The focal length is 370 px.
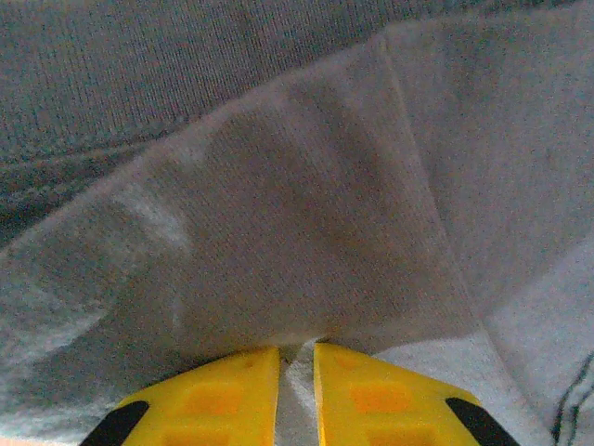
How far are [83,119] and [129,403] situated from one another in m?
0.055

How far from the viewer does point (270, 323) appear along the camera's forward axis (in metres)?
0.088

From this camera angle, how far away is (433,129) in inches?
3.38

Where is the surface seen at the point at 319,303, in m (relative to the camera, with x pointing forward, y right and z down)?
(0.090, 0.007, 0.020)

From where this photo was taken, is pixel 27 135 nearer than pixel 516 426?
Yes

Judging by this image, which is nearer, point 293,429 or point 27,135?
point 27,135

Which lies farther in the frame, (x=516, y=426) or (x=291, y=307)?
(x=516, y=426)

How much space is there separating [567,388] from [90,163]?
0.154m

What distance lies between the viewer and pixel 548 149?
0.088 metres

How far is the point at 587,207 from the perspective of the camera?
0.093 m

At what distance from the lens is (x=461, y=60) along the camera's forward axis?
8.1 cm

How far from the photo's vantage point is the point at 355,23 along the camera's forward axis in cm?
7.2

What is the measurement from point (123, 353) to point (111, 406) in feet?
0.045

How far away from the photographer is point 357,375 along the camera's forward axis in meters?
0.072

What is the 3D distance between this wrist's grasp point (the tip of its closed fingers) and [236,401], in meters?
0.027

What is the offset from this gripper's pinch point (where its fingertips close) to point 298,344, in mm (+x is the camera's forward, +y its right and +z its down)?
(0, 1, -5)

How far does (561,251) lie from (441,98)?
0.180 feet

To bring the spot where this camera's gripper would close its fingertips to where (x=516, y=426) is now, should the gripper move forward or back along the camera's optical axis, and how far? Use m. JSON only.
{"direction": "forward", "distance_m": 0.028}

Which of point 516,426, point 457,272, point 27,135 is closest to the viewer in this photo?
point 27,135

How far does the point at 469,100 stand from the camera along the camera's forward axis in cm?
8.5

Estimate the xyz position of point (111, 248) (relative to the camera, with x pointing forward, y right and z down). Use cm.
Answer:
(7.9, -3.9, 0.5)

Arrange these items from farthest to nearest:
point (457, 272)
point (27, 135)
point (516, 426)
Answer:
1. point (516, 426)
2. point (457, 272)
3. point (27, 135)

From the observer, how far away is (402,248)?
9.1 cm

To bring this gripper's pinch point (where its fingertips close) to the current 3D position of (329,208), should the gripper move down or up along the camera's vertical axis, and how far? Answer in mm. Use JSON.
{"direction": "up", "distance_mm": 39}

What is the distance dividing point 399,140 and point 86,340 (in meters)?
0.086

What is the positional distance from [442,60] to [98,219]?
0.270 feet

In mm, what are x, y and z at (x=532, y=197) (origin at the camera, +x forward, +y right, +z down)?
(93, 62, -7)
